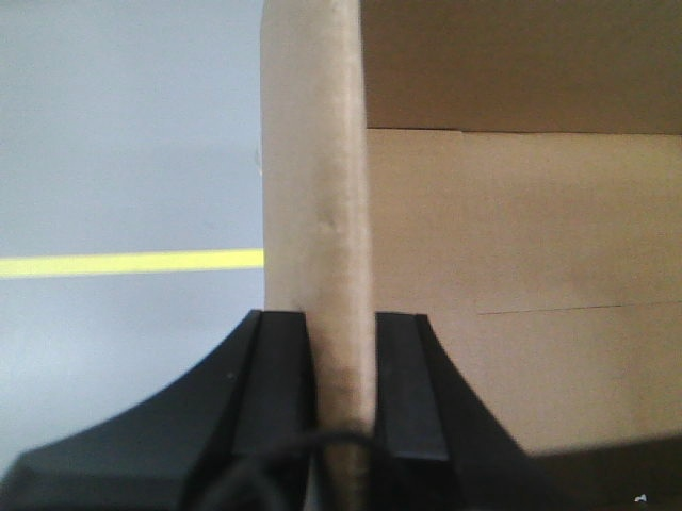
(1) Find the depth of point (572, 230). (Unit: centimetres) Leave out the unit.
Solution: 37.9
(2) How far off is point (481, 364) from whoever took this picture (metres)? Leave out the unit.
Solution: 0.333
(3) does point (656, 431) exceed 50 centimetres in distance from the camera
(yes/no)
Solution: no
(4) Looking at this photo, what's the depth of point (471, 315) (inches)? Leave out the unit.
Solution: 13.4
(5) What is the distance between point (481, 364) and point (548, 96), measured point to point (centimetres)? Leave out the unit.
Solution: 17.7
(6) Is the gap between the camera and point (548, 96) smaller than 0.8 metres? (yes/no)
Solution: yes
